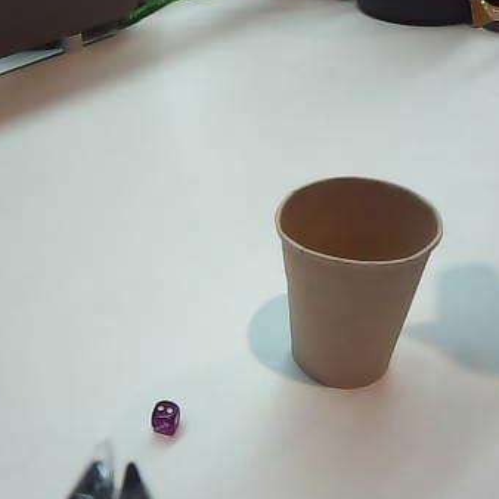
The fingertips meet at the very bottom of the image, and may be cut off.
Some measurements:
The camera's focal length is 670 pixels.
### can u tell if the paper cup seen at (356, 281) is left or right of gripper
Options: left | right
right

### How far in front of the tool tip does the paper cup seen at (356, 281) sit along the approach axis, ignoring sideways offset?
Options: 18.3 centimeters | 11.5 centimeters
18.3 centimeters

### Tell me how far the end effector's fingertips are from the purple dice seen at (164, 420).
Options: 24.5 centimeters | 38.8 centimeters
24.5 centimeters

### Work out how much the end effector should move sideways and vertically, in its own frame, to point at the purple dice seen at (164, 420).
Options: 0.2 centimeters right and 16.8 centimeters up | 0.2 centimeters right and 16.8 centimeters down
0.2 centimeters right and 16.8 centimeters down

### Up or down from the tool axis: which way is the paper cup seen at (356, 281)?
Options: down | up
down

